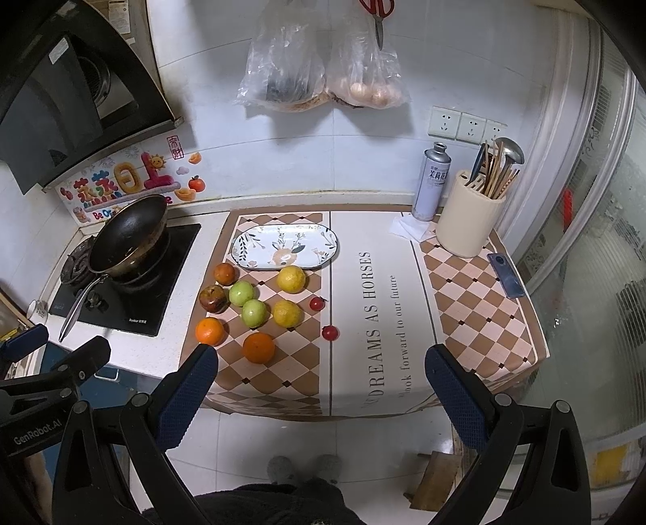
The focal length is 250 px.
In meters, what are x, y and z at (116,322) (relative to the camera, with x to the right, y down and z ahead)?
(-0.580, 0.136, 0.518)

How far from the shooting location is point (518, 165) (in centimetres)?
41.8

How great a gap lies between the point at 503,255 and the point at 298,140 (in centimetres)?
68.7

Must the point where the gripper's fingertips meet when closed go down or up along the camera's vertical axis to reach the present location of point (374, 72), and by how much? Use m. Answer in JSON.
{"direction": "up", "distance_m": 0.448}

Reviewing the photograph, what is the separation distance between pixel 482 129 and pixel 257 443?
153.0cm

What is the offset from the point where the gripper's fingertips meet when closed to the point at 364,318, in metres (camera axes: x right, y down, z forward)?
(0.091, 0.057, 0.397)

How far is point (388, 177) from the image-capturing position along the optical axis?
69.9cm

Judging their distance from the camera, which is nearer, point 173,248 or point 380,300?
point 380,300

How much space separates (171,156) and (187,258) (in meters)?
0.331

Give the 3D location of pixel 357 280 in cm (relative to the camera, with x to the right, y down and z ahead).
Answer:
(8.5, 1.5, 58.6)

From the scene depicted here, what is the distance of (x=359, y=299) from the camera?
55.5cm

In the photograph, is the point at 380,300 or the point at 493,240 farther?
the point at 493,240

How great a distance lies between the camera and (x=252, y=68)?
0.348 m

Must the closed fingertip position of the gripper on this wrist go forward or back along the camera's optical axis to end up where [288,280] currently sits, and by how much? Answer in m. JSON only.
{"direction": "forward", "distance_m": 0.402}

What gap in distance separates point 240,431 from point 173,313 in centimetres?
82.8

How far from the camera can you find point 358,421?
1.042m

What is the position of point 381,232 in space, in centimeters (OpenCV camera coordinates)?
(17.0, -11.8, 68.6)

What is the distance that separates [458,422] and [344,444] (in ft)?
3.829

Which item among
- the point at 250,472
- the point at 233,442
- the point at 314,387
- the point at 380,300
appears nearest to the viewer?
the point at 314,387

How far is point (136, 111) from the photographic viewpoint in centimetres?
39.1

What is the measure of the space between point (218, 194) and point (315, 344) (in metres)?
0.579

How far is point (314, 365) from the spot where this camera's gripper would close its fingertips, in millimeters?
365

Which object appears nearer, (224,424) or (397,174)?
(397,174)

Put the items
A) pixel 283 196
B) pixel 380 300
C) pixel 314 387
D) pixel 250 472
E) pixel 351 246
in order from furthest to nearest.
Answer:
pixel 250 472
pixel 283 196
pixel 351 246
pixel 380 300
pixel 314 387

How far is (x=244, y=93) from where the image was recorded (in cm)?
38.0

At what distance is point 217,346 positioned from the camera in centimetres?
49.2

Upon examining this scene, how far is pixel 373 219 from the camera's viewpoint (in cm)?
72.2
